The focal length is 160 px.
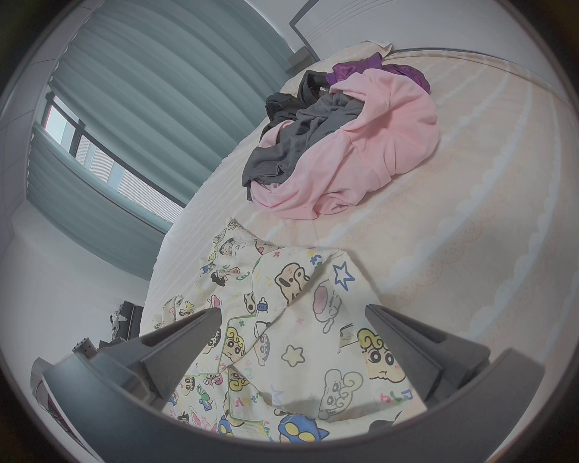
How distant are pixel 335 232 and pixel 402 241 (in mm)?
76

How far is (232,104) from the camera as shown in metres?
1.02

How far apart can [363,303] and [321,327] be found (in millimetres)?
47

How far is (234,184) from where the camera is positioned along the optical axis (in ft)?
1.67

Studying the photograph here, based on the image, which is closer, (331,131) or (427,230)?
(427,230)

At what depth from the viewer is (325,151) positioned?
169 millimetres

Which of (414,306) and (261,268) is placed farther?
(261,268)

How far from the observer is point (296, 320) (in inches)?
5.94

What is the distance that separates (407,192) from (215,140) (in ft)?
4.88

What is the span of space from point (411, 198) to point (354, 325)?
14.1cm

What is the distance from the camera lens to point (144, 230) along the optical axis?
1.42 meters

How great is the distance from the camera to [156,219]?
56.15 inches

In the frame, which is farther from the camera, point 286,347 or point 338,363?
point 286,347

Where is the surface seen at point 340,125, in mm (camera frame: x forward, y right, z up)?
(163, 63, 130)

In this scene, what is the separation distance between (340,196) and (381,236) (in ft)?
0.23

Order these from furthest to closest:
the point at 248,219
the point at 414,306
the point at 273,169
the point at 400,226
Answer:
the point at 248,219 → the point at 273,169 → the point at 400,226 → the point at 414,306

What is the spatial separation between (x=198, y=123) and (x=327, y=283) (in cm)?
152.3

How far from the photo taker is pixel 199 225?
0.56m

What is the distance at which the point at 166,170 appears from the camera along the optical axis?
1.18 meters

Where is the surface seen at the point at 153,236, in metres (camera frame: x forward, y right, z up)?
(1.506, -1.624, -0.050)

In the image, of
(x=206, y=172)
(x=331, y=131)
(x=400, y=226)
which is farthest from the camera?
(x=206, y=172)

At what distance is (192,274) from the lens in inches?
15.12

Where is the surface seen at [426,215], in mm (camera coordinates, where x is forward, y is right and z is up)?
(122, 136, 17)
